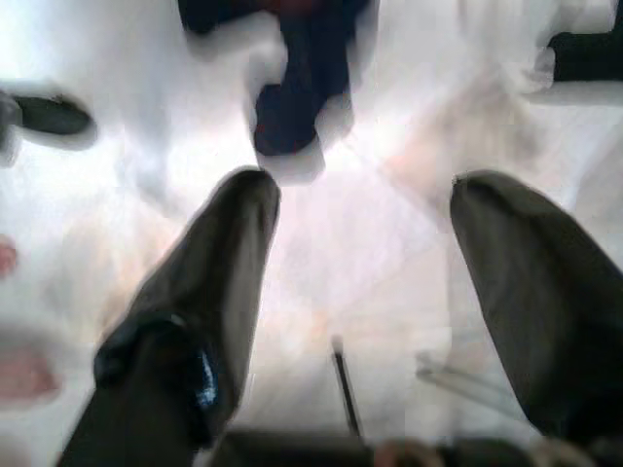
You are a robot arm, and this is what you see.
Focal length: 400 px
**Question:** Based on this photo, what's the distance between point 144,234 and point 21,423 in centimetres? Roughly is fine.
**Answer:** Approx. 54 centimeters.

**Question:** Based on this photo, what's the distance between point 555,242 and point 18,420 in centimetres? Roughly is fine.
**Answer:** Approx. 109 centimeters.

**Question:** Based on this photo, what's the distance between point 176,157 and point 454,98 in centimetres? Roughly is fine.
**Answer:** Approx. 47 centimeters.

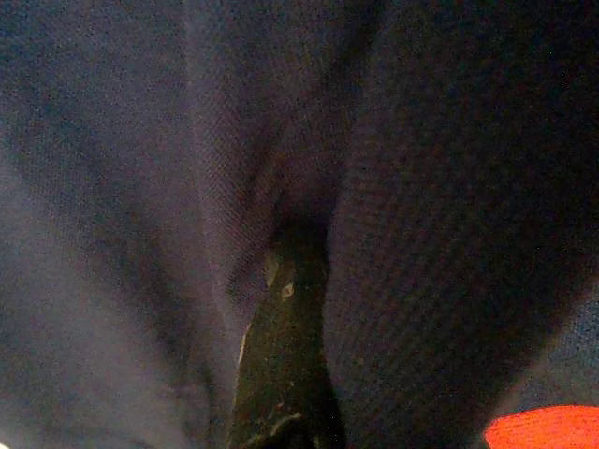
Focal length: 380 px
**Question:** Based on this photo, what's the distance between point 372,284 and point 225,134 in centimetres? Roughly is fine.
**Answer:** Approx. 4 centimeters.

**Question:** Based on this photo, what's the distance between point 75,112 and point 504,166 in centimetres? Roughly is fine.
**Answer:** Approx. 9 centimeters.

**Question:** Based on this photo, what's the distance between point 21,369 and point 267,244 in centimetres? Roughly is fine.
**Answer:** Approx. 12 centimeters.

